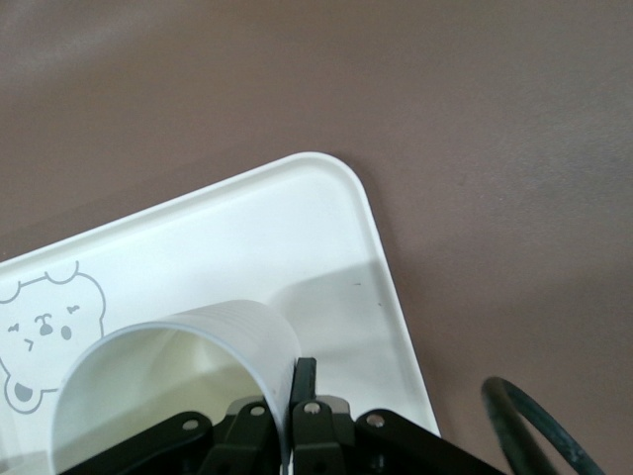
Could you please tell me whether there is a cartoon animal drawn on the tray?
Yes, there is a cartoon animal drawn on the tray.
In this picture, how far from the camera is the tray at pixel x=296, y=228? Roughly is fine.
Around 220 mm.
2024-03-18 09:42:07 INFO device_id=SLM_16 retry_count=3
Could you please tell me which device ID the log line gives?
SLM_16
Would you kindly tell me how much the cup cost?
Sorry, the photo can't show that.
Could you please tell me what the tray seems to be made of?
The tray seems to be made of smooth plastic.
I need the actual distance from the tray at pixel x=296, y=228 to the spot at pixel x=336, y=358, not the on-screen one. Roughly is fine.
Around 78 mm.
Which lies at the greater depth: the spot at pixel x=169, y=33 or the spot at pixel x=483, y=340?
The spot at pixel x=169, y=33.
